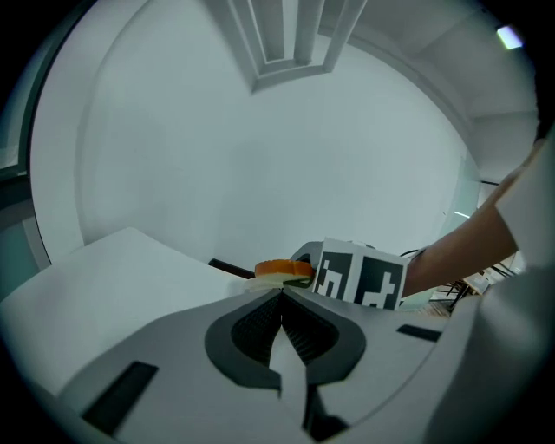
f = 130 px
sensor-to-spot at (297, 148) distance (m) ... 0.864
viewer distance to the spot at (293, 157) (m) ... 0.884
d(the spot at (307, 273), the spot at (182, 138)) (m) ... 0.771
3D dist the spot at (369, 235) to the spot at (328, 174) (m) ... 0.650
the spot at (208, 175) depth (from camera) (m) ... 0.830
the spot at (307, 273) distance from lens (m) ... 0.132
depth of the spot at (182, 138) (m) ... 0.488
